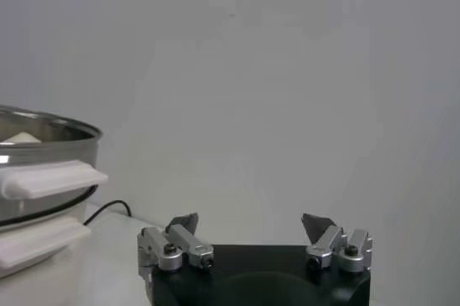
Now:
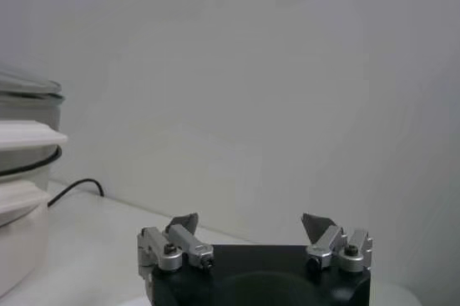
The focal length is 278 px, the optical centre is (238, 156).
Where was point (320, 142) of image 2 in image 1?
[347, 169]
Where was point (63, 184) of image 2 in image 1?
[97, 206]
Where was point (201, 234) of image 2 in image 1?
hidden
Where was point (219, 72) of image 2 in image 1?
[245, 98]
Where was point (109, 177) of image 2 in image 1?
[138, 198]
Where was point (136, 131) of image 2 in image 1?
[164, 154]
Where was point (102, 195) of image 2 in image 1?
[129, 215]
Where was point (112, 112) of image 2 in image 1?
[141, 136]
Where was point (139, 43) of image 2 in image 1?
[168, 71]
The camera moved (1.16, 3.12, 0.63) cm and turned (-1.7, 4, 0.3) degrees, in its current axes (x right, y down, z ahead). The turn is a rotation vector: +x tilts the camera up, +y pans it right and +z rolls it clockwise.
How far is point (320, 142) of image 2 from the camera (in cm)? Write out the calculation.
Same point in image 1: (347, 169)
Lens distortion: small
Without the rotation = (347, 169) rotated by (1.7, -4, -0.3) degrees = (325, 160)
Parallax in y = 160 - 142 = 18 px
Pixels from centre = 160 - 156 = 4 px
Depth = (focal length * move down - pixels from centre * move ahead) / parallax = (278 * 3.12 - 4 * 0.63) / 18 = (867.36 - 2.52) / 18 = 864.84 / 18 = 48.0 cm
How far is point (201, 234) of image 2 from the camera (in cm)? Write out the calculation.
Same point in image 1: hidden, so can't triangulate
Depth ~ 53.5 cm
